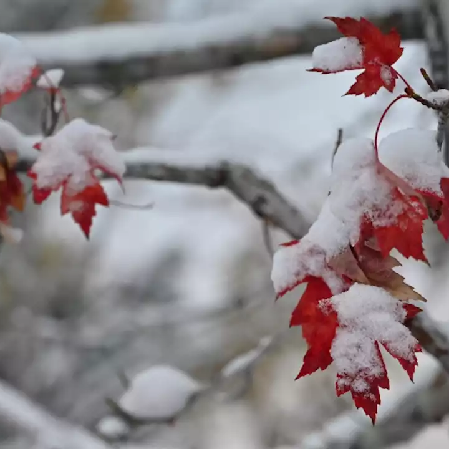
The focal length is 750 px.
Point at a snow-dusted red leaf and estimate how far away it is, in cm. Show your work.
Location: (366, 340)
Opposite edges: (371, 421), (373, 287)
Span in the image = √((373 - 371)² + (421 - 287)²) = 134 px
True span ≈ 5.8 cm
Distance = focal length × true span / span in the image = 750 × 5.8 / 134 = 32.5 cm
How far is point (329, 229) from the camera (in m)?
0.340
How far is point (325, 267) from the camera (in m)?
0.344
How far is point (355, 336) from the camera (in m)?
0.326
